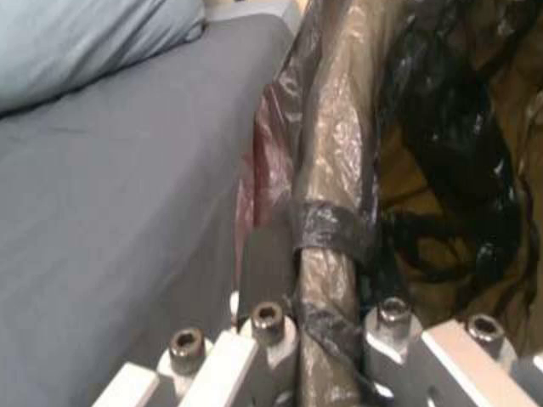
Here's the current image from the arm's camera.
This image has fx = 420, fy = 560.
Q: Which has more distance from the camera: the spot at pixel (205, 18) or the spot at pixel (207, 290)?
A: The spot at pixel (205, 18).
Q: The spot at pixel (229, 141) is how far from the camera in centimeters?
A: 55.4 centimeters.
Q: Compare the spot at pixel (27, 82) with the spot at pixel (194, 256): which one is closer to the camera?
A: The spot at pixel (194, 256).
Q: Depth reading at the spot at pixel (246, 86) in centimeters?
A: 62.9 centimeters.
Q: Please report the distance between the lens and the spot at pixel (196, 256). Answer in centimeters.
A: 46.7 centimeters.
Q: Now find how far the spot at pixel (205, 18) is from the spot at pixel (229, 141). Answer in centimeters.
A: 32.9 centimeters.
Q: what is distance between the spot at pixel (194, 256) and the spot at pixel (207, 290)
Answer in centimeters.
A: 4.0 centimeters.
